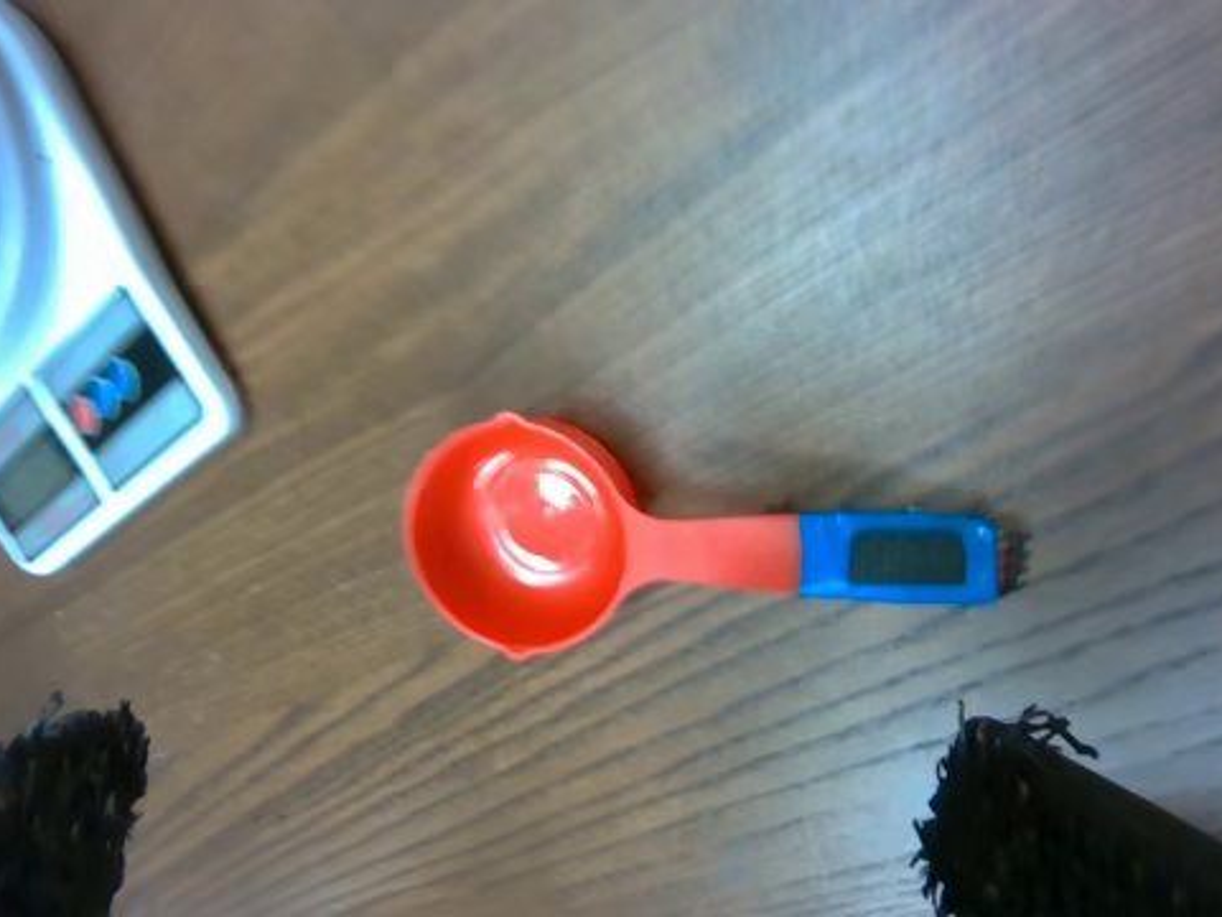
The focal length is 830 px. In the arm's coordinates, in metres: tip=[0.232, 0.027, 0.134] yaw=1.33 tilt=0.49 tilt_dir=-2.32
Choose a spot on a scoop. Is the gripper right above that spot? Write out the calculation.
Scoop: at (535, 543)
Going straight down, the gripper lands at: (763, 508)
Error right in the image ≈ -0.065 m
Error up in the image ≈ -0.020 m
Image right, in the arm's axes = (cos(yaw), sin(yaw)) = (cos(1.33), sin(1.33)) = (0.238, 0.971)
Image up, in the arm's axes = (-sin(yaw), cos(yaw)) = (-0.971, 0.238)
Move = error right · image right + error up · image up = -0.065 · (0.238, 0.971) + (-0.020) · (-0.971, 0.238) = (0.004, -0.068) m
New position = tip + move = (0.232, 0.027) + (0.004, -0.068) = (0.236, -0.041) m
Length of the move = √(0.004² + (-0.068)²) = 0.068 m
Lined up (within 0.02 m)? 0.068 ≥ 0.02, so no
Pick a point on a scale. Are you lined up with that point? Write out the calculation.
Scale: at (77, 398)
Going straight down, the gripper lands at: (763, 508)
Error right in the image ≈ -0.258 m
Error up in the image ≈ 0.011 m
Image right, in the arm's axes = (cos(yaw), sin(yaw)) = (cos(1.33), sin(1.33)) = (0.238, 0.971)
Image up, in the arm's axes = (-sin(yaw), cos(yaw)) = (-0.971, 0.238)
Move = error right · image right + error up · image up = -0.258 · (0.238, 0.971) + 0.011 · (-0.971, 0.238) = (-0.072, -0.248) m
New position = tip + move = (0.232, 0.027) + (-0.072, -0.248) = (0.160, -0.221) m
Length of the move = √((-0.072)² + (-0.248)²) = 0.258 m
Lined up (within 0.02 m)? 0.258 ≥ 0.02, so no
